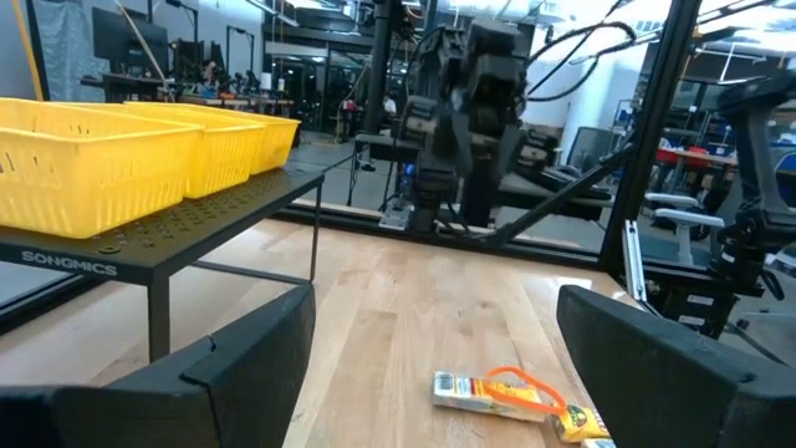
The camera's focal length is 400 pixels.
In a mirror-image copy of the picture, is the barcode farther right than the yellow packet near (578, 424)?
yes
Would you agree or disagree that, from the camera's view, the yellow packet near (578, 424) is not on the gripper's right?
disagree
